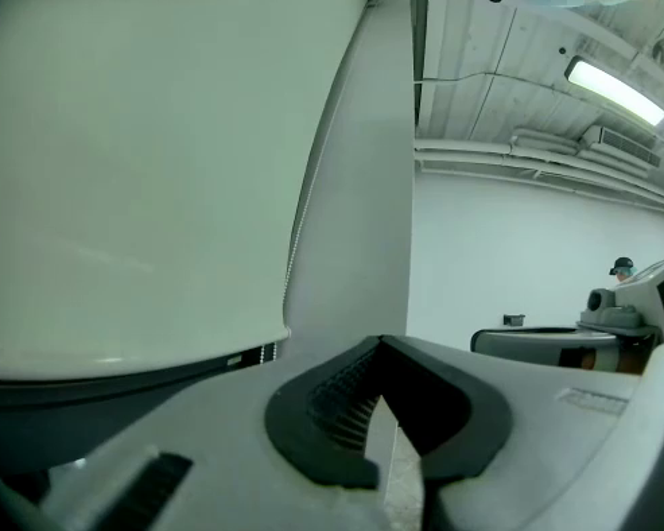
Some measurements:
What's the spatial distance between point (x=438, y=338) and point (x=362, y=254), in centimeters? Around 163.3 cm, point to point.
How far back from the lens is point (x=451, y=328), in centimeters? It's roughly 154.7 cm from the lens.
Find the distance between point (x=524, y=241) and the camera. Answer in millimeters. I'd estimate 1402 mm.
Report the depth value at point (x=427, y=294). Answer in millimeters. Roughly 1643 mm.
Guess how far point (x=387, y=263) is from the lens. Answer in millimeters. Estimated at 330 mm.
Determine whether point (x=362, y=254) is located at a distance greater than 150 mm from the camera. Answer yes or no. yes
